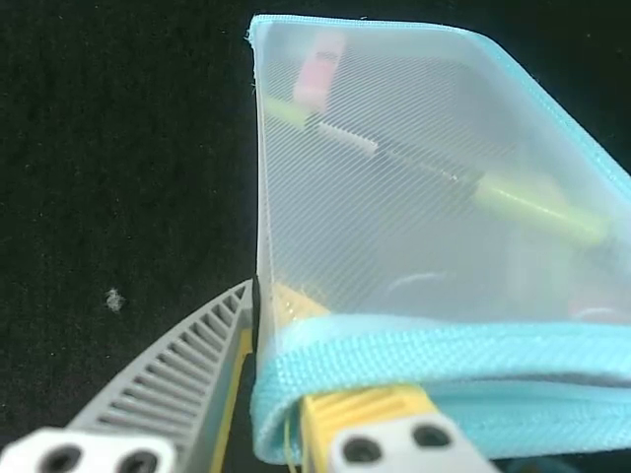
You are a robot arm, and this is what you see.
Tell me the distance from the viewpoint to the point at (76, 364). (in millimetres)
approx. 244 mm

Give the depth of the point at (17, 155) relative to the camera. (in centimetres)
approx. 24.6 cm

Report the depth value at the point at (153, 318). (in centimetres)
approx. 24.6 cm

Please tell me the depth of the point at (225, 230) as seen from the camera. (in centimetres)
approx. 25.1 cm

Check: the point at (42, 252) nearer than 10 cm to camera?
nope

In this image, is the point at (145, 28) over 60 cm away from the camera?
nope

